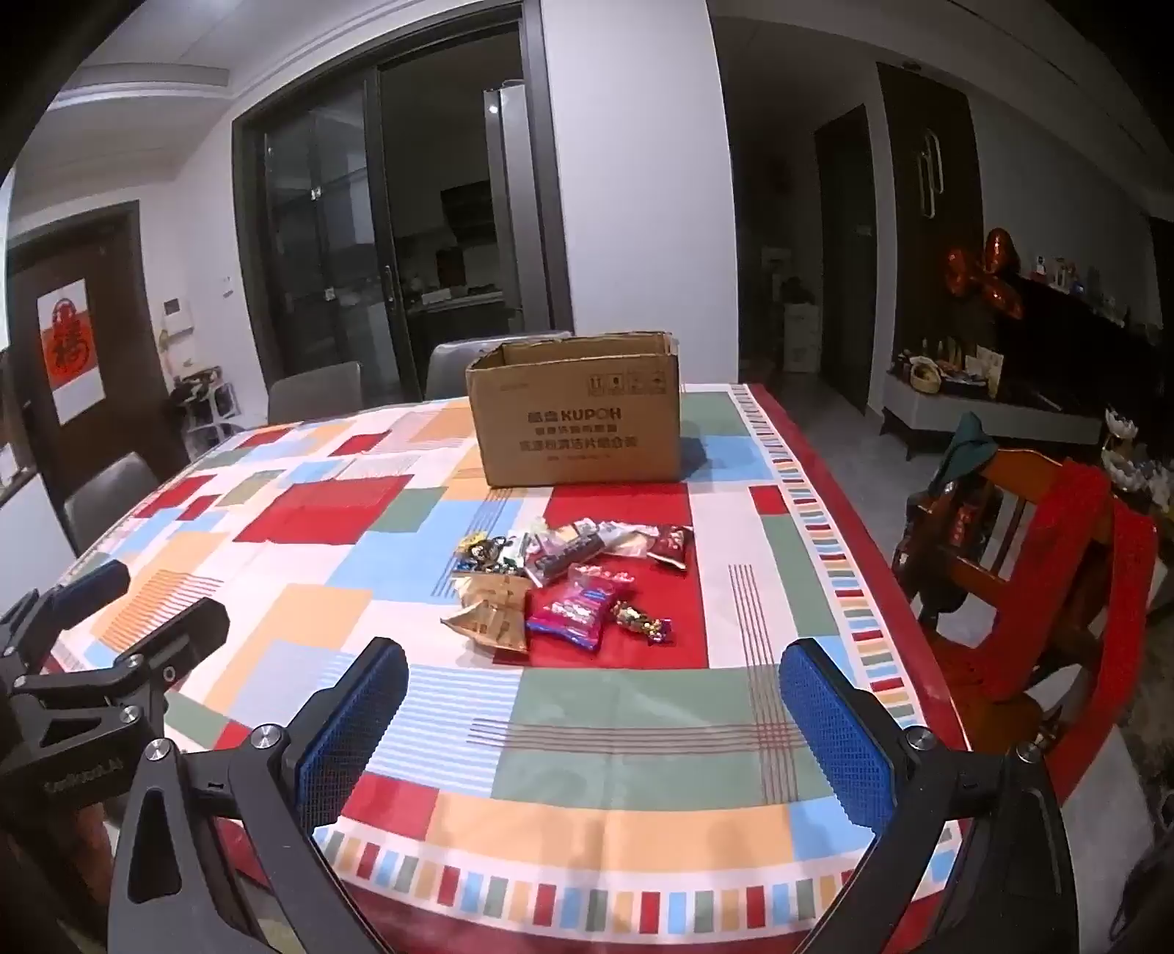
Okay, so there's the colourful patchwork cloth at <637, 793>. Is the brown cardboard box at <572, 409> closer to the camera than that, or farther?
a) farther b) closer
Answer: a
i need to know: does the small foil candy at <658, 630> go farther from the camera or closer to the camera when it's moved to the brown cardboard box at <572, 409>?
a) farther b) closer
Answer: a
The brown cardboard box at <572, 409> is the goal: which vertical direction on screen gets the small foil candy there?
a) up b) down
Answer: a
